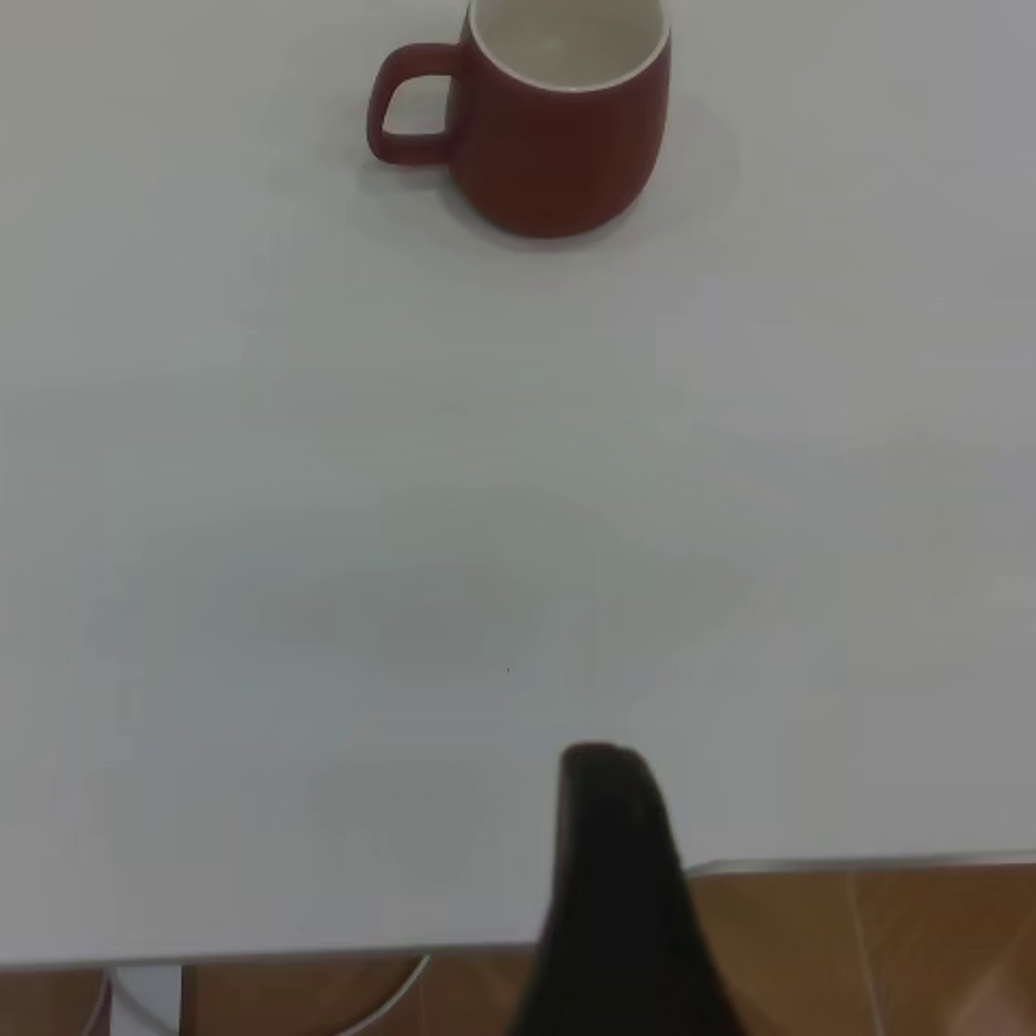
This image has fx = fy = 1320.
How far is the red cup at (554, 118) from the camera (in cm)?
53.6
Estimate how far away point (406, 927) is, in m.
0.444
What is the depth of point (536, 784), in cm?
46.4
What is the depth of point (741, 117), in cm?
59.7
